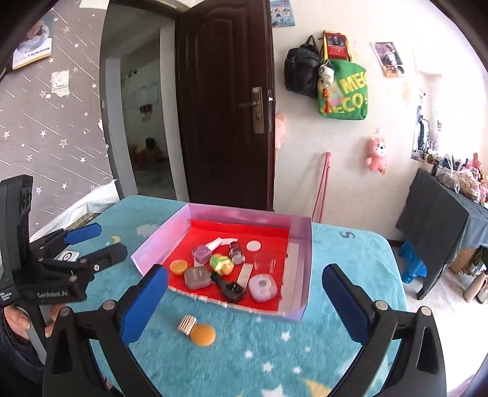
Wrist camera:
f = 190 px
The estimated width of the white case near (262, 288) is five centimetres.
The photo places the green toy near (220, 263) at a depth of thirty-four centimetres.
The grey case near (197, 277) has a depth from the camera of thirty-three centimetres.
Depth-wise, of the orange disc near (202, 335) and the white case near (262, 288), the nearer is the orange disc.
